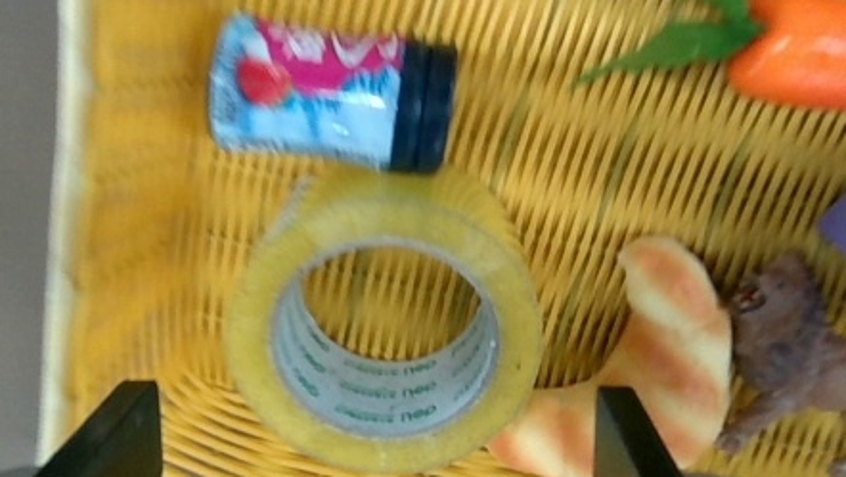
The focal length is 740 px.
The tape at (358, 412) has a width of 4 inches.
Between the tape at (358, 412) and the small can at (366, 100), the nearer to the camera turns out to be the small can.
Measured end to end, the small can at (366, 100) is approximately 3 inches.
